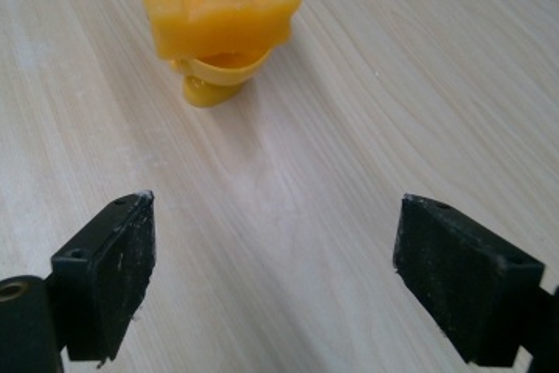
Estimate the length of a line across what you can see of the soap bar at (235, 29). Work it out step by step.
Actual size ≈ 6.7 cm
Endpoints: (151, 29), (289, 29)
Apparent size = 289 − 151 = 138 px
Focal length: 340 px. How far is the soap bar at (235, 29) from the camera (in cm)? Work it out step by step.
Distance from the camera = focal length × actual size / apparent size = 340 × 6.7 / 138 = 16.5 cm
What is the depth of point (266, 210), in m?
0.206
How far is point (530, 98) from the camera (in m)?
0.256
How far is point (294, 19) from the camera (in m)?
0.266
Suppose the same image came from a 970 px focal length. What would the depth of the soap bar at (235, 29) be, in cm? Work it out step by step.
Distance from the camera = focal length × actual size / apparent size = 970 × 6.7 / 138 = 47.1 cm
